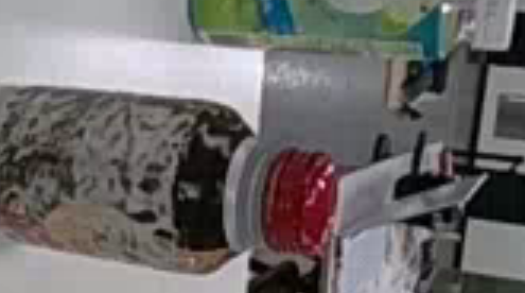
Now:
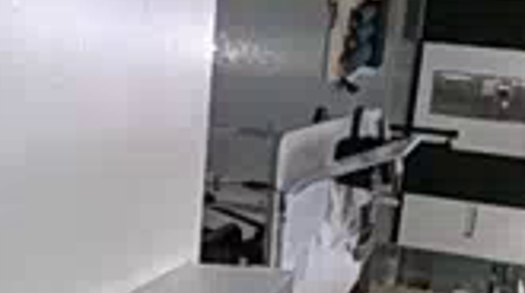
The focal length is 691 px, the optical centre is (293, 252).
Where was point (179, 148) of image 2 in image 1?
hidden
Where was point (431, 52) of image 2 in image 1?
[495, 75]
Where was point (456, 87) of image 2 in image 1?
[522, 110]
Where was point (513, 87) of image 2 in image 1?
out of view
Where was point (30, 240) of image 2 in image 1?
out of view
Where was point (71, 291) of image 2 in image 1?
out of view
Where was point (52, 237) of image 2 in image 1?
out of view
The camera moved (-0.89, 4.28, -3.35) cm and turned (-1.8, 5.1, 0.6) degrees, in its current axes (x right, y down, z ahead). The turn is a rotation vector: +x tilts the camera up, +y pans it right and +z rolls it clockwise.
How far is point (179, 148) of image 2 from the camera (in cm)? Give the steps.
Same point in image 1: hidden, so can't triangulate
Depth by eye ≈ 52.9 cm
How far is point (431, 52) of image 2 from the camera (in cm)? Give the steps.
Same point in image 1: (495, 75)
Lens distortion: small
Without the rotation = (495, 75) rotated by (1.8, -5.1, -0.6) degrees = (429, 54)
Shift in x = 429 - 431 = -2 px, too small to triangulate
Depth by eye ≈ 1003.9 cm
